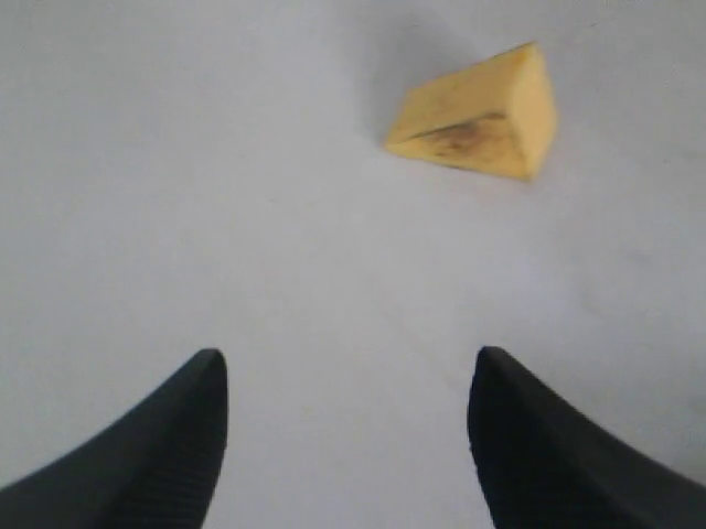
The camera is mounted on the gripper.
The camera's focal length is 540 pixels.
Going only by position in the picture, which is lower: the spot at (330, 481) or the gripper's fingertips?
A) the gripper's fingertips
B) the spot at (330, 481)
B)
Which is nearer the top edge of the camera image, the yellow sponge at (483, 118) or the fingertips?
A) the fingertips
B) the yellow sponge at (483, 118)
B)
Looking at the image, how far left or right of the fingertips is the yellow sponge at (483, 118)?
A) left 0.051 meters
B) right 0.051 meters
B)
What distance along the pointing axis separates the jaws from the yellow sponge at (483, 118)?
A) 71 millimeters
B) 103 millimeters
B)
